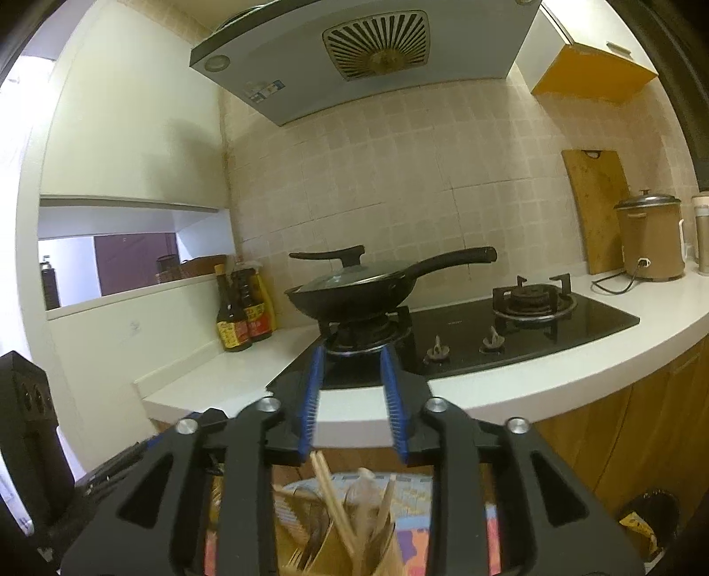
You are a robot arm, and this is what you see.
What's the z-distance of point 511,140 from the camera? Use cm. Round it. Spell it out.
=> seventy-two centimetres
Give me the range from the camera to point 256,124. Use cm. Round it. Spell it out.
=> ninety-one centimetres
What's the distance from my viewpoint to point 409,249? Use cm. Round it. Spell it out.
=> eighty-seven centimetres
